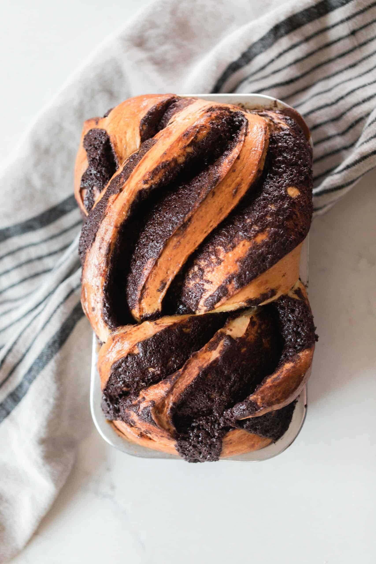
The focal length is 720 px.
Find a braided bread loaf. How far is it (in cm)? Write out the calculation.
Pixel: (196, 272)
Endpoints: (185, 100), (210, 458)
Apparent span = sqrt((210 - 185)^2 + (458 - 100)^2) = 359 px
Real span: about 22.0 cm
Depth = focal length * real span / apparent span = 720 * 22.0 / 359 = 44.1 cm
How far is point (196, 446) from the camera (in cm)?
45.6
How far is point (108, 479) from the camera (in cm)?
57.8
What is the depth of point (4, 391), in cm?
57.0
